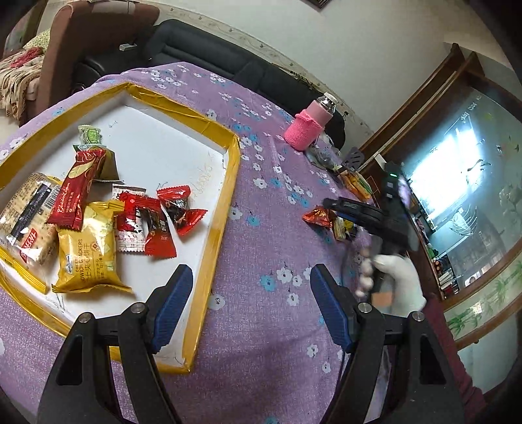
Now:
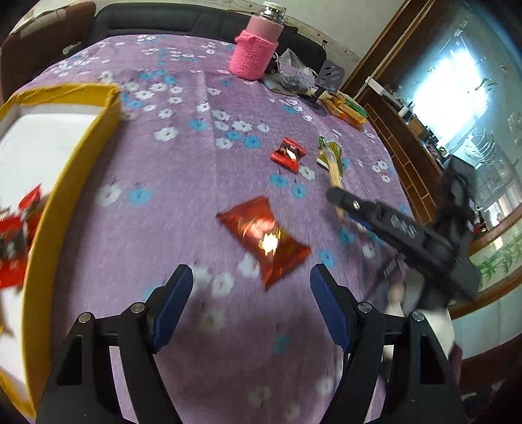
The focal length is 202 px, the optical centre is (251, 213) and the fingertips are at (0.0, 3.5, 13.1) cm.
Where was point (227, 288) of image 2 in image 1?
[299, 283]
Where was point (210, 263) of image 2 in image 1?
[291, 269]
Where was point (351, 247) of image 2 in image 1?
[353, 279]
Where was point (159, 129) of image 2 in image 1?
[255, 178]
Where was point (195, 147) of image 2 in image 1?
[277, 198]
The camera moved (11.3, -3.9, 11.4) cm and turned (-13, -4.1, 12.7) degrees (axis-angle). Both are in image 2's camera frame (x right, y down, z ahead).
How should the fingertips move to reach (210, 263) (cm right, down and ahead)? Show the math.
In image 1: (291, 269)
Lens distortion: small
Corrected for the turn = (291, 269) rotated by (13, 4.1, -12.7) degrees = (311, 211)
Parallax in x = 311 - 210 = 101 px
Pixels from centre = 311 - 251 = 60 px
Depth = (focal length * move right - pixels from centre * move ahead) / parallax = (202 * 11.3 - 60 * 11.4) / 101 = (2282.6 - 684) / 101 = 1598.6 / 101 = 15.8 cm
Right of the camera: about -3.3 cm
Down from the camera: about 4.1 cm
Offset = (right, down, depth) - fingertips = (-3.3, 4.1, 15.8) - (0.0, 3.5, 13.1) = (-3.3, 0.6, 2.7) cm
Would the fingertips close on that exact spot? no
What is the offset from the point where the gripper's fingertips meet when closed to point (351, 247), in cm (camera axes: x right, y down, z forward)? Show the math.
In image 1: (353, 279)
Lens distortion: too large to triangulate
Estimated depth: about 21.8 cm
Right of the camera: about 12.0 cm
Down from the camera: about 4.0 cm
Offset = (right, down, depth) - fingertips = (12.0, 4.0, 21.8) - (0.0, 3.5, 13.1) = (12.0, 0.5, 8.7) cm
Would the fingertips close on that exact spot? no
